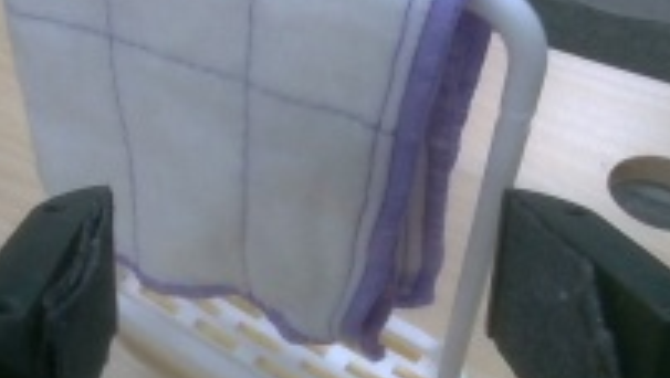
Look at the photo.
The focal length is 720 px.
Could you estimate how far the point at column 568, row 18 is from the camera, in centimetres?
Approximately 154.3 centimetres.
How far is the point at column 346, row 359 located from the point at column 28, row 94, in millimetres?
Approximately 160 millimetres.
